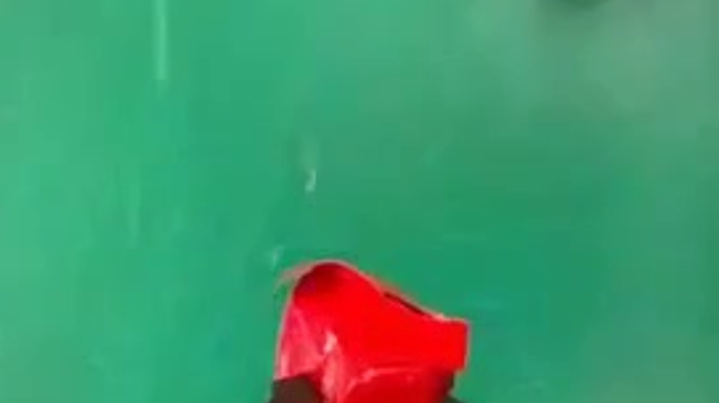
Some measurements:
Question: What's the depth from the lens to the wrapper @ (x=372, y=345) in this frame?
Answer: Estimated at 9.1 centimetres.

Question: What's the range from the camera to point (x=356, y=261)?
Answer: Maybe 16.1 centimetres.

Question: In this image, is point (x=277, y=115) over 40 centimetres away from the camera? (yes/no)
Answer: No.

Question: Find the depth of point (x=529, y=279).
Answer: Around 15.6 centimetres.

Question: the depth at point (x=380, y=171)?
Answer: 16.0 centimetres or so.

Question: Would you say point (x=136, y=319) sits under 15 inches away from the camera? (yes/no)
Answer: Yes.

